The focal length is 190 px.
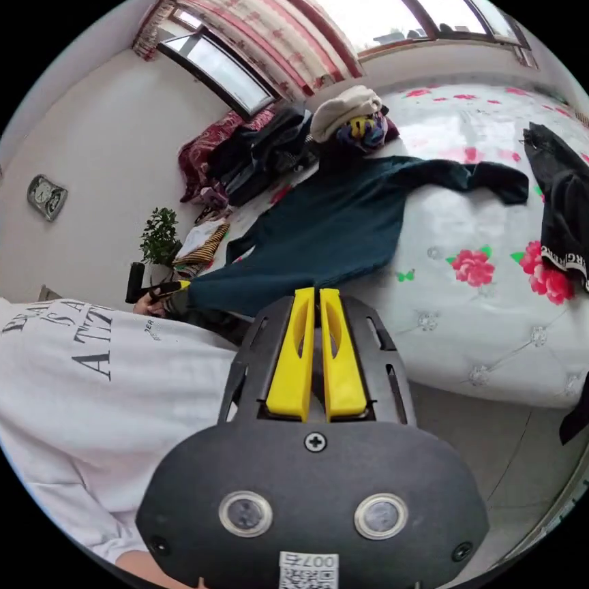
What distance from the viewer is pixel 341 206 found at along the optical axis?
527mm

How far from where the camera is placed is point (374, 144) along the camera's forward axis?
0.54 m

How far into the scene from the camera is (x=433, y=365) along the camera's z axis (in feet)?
0.78

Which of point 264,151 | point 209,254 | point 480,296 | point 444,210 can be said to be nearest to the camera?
point 480,296

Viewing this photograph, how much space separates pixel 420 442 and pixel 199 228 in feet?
4.54

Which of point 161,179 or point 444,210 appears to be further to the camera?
point 161,179

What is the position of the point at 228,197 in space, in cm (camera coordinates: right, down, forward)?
(-46.3, -66.6, 118.9)

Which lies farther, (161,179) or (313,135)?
(161,179)

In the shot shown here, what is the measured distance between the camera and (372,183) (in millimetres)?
475

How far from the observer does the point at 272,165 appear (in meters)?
0.90

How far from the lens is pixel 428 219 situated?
0.34 metres

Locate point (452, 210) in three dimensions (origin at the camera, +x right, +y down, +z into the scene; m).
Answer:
(0.349, -0.190, 0.311)

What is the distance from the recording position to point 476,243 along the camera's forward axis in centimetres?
25.5

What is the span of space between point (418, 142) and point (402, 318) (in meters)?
0.67

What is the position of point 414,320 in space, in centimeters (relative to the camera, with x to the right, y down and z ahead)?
(20.1, 4.4, 28.1)

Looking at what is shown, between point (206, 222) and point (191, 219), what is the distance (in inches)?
29.13

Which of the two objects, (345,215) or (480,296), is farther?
(345,215)

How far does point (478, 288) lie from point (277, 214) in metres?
0.70

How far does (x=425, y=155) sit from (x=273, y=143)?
647 mm

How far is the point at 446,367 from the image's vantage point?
223mm

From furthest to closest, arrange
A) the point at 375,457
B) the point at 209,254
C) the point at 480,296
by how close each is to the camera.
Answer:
1. the point at 209,254
2. the point at 480,296
3. the point at 375,457

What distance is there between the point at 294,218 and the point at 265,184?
1.995 feet

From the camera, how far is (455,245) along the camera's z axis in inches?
11.17
